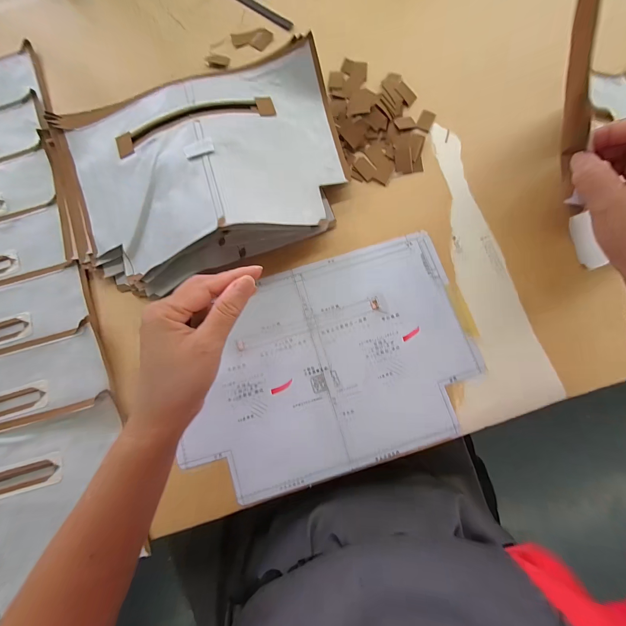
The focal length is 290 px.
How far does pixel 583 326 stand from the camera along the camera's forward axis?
34.7 centimetres

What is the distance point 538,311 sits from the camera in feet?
1.25

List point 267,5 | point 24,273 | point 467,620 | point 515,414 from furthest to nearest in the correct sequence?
point 267,5
point 24,273
point 515,414
point 467,620

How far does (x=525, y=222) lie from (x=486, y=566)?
37.7 cm

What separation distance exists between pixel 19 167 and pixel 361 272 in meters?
0.48

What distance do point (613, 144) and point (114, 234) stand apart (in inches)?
19.77

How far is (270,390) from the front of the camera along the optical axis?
1.146 ft

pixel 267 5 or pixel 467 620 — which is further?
pixel 267 5

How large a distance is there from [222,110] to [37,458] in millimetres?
465

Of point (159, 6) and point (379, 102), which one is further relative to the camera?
point (159, 6)

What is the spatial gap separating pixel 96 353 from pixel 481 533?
1.563ft

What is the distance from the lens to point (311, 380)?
0.35 m

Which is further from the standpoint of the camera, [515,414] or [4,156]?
[4,156]

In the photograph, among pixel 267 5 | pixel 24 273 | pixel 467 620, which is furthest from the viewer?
pixel 267 5

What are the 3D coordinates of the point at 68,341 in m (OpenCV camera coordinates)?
(-0.294, 0.035, 0.352)

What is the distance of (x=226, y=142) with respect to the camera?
0.34 meters

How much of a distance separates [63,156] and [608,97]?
0.76 m

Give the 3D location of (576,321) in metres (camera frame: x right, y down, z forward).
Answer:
(0.317, 0.010, 0.352)

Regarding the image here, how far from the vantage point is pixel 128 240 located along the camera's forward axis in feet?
1.15

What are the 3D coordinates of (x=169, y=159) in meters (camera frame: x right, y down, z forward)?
(-0.168, -0.179, 0.341)

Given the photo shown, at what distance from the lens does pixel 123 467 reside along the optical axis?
200 mm

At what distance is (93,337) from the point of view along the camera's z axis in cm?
35.2

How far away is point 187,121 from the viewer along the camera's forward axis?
349 millimetres
